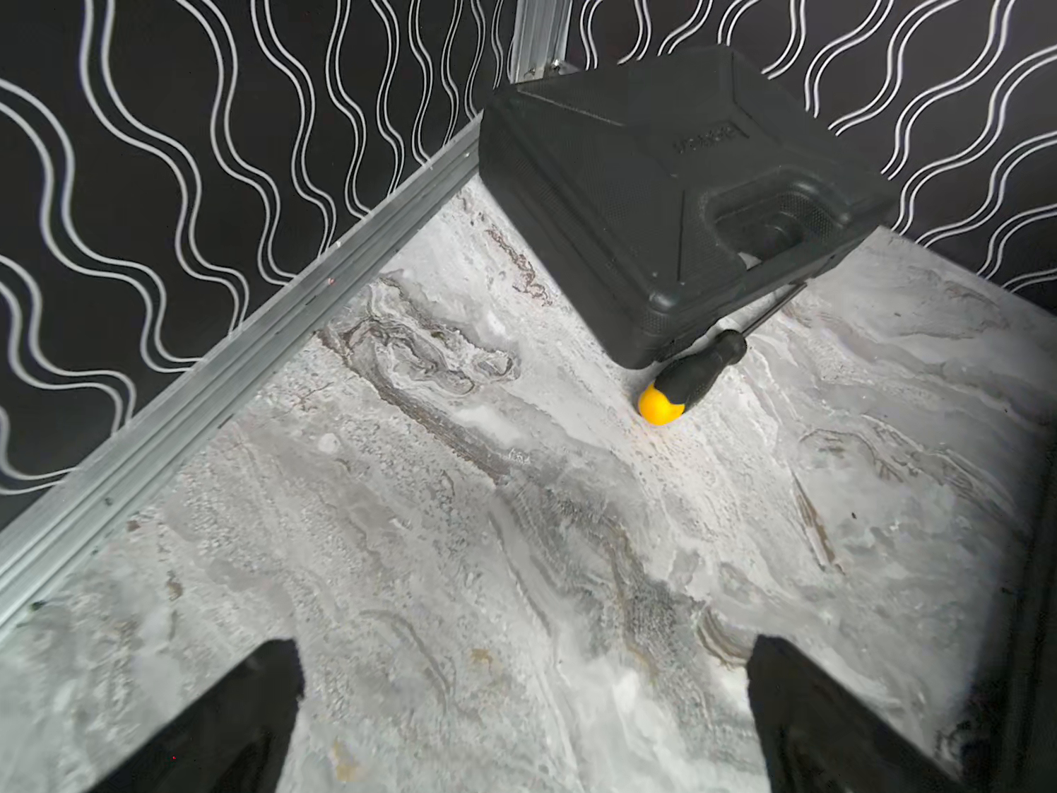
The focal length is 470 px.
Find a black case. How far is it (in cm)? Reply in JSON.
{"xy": [681, 196], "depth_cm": 27.7}
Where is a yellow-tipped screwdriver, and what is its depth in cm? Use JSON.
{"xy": [681, 384], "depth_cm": 26.7}
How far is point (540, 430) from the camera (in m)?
0.27
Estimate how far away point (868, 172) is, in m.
0.32
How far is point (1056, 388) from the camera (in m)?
0.36
